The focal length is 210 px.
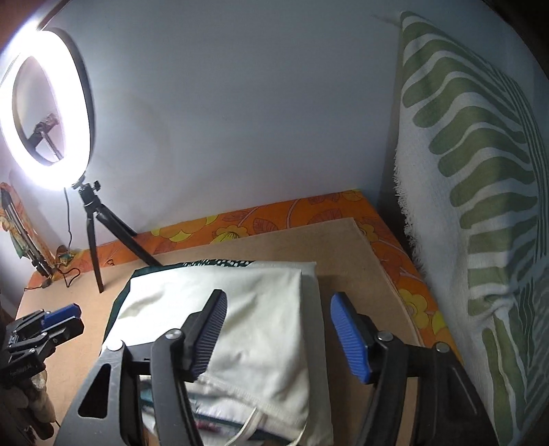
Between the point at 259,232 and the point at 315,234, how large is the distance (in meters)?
0.098

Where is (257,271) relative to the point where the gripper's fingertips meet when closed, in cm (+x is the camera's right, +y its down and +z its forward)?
(-2.2, 0.0, 9.4)

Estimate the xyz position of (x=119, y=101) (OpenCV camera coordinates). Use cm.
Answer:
(-26.1, -22.5, 22.0)

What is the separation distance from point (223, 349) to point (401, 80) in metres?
0.491

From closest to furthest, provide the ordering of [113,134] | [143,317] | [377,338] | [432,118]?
[377,338]
[143,317]
[432,118]
[113,134]

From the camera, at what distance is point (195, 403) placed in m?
0.145

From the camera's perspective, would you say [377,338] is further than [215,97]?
No

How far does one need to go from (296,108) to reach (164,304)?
1.124 ft

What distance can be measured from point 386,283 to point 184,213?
0.390 m

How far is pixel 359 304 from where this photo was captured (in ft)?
0.835

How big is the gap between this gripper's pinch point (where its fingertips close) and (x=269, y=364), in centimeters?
7.6

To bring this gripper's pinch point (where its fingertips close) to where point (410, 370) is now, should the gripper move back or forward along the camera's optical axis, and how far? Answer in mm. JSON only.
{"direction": "back", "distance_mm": 73}

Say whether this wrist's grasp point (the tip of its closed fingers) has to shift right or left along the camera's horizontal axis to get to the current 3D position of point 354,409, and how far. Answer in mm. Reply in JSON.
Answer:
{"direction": "right", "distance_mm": 82}

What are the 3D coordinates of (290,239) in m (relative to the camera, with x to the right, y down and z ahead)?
(0.022, 0.004, 0.352)

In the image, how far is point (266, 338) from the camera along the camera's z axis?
0.173 meters

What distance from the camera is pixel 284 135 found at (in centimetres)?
33.2

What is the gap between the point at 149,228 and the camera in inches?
16.07

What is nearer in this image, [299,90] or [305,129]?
[299,90]

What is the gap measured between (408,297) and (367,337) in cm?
23.8

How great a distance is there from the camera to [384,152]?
374mm

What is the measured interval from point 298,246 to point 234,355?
8.23 inches

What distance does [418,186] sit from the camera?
0.294 meters

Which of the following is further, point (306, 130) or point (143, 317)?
point (306, 130)

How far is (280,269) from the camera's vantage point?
0.724 feet

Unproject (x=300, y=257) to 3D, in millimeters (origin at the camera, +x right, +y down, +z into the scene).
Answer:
(36, 31, 322)

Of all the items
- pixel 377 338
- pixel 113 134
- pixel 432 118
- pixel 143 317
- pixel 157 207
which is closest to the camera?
pixel 377 338

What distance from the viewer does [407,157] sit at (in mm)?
301
